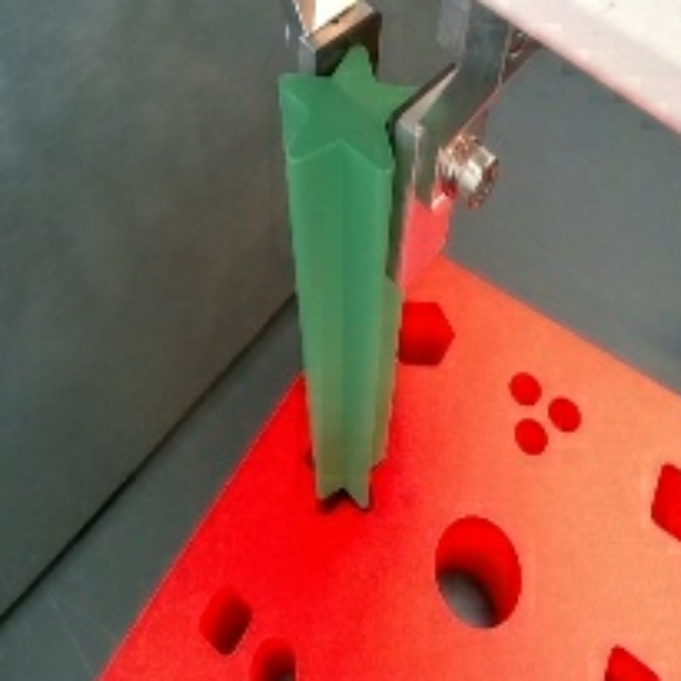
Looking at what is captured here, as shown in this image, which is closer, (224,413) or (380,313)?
(380,313)

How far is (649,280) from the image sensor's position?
35.3 cm

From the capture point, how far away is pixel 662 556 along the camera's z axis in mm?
219

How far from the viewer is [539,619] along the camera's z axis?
0.688ft

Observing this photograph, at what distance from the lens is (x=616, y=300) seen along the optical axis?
1.136 feet

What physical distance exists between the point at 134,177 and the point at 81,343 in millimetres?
76

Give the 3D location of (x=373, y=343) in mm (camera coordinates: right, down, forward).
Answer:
(10, 1, 165)

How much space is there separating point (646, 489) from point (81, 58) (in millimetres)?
328

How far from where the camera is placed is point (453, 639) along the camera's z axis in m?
0.21

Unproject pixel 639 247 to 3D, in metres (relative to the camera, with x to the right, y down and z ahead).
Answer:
(0.213, -0.050, 0.367)

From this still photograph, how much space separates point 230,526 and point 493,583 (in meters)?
0.12

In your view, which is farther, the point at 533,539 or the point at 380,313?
the point at 533,539

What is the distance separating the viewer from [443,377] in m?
0.26

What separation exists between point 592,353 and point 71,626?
285 millimetres

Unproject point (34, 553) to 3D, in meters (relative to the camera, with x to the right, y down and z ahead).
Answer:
(-0.158, 0.083, 0.269)

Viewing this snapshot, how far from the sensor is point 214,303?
12.61 inches

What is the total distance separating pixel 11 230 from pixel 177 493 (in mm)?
135

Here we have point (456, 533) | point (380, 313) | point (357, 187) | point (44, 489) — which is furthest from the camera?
point (44, 489)

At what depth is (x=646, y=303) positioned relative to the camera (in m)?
0.34

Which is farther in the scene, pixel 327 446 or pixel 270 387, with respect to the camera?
pixel 270 387

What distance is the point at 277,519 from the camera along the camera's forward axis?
23.3 cm

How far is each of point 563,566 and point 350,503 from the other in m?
0.09

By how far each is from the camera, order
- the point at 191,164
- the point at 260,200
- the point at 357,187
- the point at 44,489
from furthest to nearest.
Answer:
the point at 260,200, the point at 191,164, the point at 44,489, the point at 357,187
